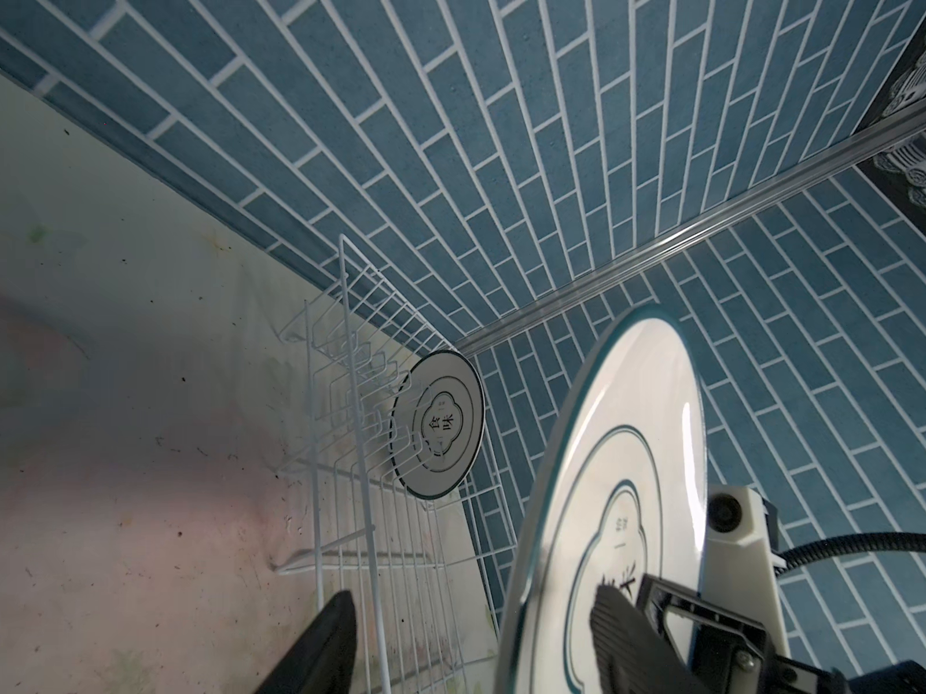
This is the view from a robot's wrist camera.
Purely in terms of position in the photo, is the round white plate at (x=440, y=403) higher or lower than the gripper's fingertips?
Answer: higher
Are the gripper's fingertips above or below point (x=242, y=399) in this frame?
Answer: below
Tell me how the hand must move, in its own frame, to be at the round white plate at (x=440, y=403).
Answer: left 0.038 m, down 0.168 m and forward 0.383 m
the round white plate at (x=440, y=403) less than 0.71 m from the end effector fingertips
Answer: yes
